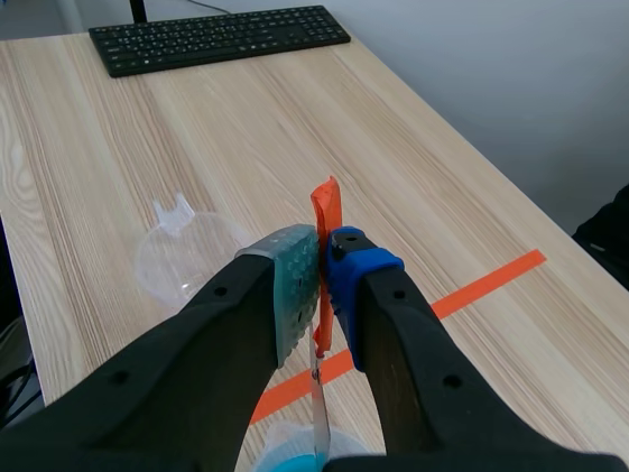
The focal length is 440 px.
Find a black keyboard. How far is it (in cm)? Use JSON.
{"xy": [132, 49], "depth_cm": 64.9}
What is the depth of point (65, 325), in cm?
39.2
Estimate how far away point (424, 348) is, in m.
0.07
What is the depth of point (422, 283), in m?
0.49
